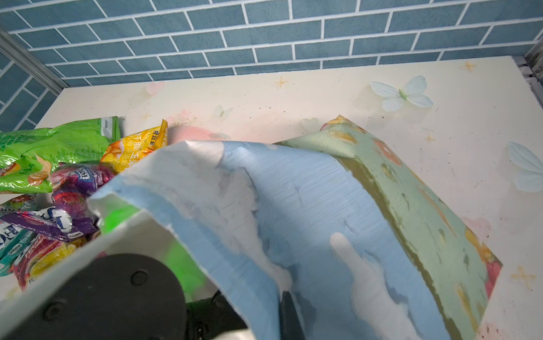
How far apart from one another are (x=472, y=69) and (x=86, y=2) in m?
0.772

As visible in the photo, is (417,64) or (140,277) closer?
(140,277)

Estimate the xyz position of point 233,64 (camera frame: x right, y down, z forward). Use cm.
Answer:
(-9.1, -23.3, 52.0)

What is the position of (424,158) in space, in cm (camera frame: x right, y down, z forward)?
(25.0, -1.7, 33.8)

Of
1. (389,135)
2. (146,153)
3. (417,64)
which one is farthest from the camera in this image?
(417,64)

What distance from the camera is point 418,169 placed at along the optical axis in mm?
331

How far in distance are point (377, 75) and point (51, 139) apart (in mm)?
636

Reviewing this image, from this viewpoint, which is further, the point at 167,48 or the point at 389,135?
the point at 167,48

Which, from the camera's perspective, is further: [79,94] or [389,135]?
[79,94]

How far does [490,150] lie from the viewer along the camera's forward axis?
326 mm

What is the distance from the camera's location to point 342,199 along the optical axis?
0.130m

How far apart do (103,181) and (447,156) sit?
0.568 metres

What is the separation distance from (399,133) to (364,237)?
318 millimetres

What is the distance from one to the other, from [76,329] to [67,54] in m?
0.742

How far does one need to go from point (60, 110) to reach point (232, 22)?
0.513m

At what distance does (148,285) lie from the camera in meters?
0.078

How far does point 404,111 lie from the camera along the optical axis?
15.24 inches

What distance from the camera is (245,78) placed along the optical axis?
19.94 inches

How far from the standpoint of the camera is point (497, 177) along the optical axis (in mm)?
305

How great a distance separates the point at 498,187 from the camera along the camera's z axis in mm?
297

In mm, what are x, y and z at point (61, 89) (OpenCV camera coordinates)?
(-615, -219, 644)

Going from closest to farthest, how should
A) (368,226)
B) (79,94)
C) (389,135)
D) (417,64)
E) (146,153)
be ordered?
(368,226) → (389,135) → (146,153) → (417,64) → (79,94)

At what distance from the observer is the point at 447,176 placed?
1.043 feet
